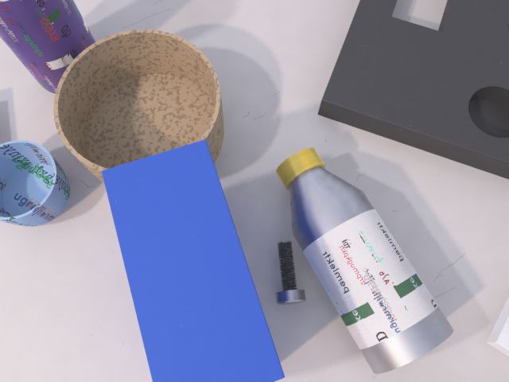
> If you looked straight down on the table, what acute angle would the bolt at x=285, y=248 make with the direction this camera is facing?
5 degrees.
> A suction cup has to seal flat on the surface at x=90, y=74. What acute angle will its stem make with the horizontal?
1 degree.
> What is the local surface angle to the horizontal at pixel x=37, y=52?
90 degrees.
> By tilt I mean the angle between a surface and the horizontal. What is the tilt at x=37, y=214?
87 degrees.
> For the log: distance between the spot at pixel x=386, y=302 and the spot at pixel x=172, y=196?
5 inches.
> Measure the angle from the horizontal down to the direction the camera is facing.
71 degrees.
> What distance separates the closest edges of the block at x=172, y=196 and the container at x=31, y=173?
2 inches.
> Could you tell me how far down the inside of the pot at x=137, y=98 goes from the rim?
2 inches.
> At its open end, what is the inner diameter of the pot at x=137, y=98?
4 inches.
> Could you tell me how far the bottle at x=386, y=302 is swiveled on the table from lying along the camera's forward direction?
28 degrees.
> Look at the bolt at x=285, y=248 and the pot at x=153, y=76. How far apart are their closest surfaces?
3 inches.
